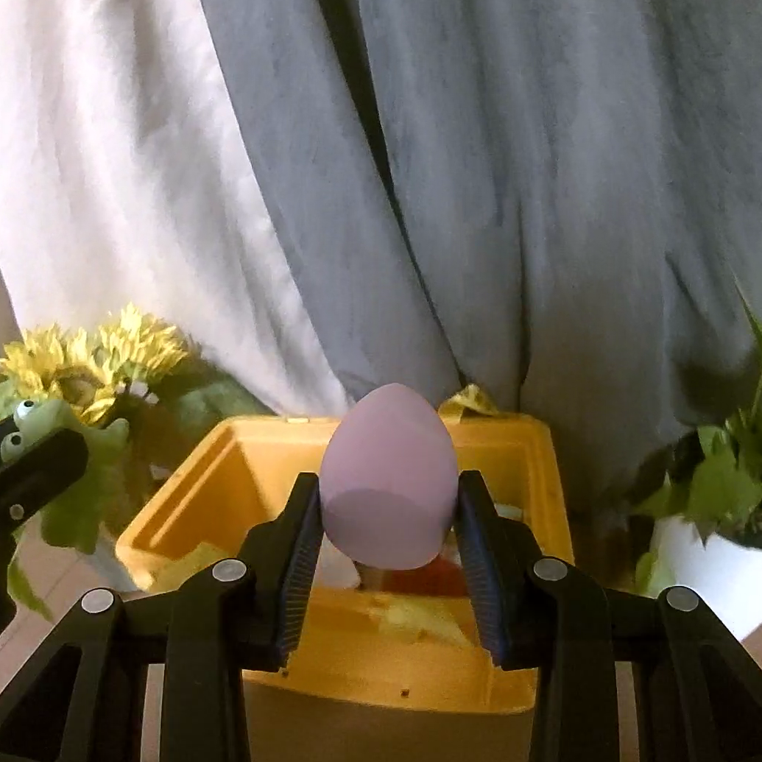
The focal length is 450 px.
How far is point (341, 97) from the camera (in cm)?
26.7
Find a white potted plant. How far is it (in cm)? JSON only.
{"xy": [750, 496], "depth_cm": 16.7}
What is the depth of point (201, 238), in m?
0.36
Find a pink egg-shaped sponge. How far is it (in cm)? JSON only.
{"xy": [390, 463], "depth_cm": 10.1}
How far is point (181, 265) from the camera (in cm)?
36.2
